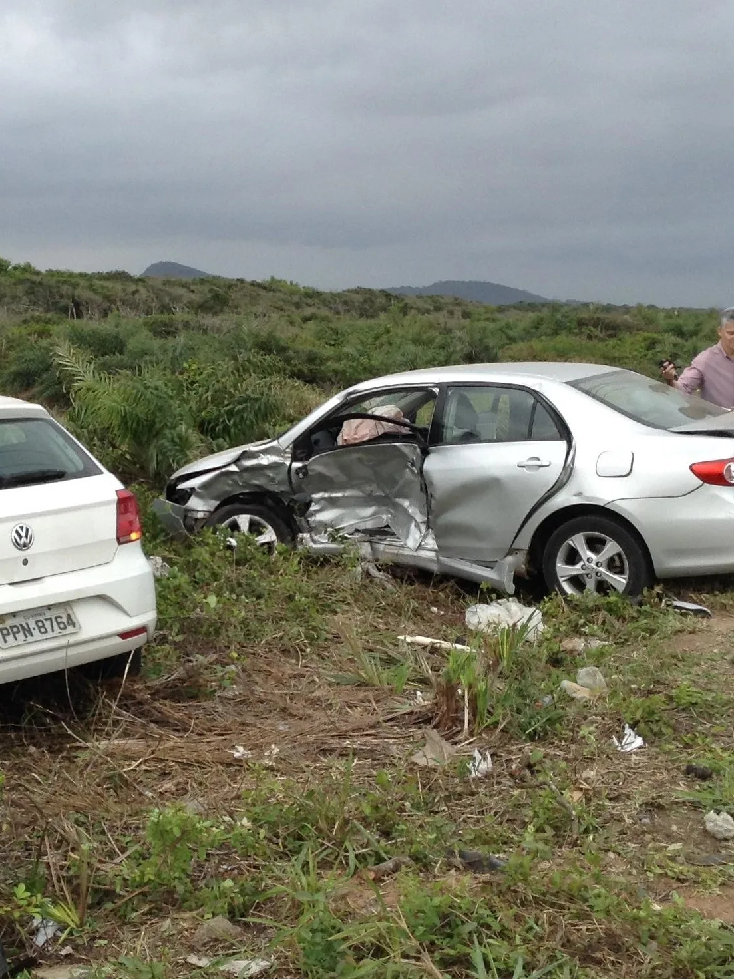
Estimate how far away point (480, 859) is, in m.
4.195
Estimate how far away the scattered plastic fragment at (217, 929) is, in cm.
380.1
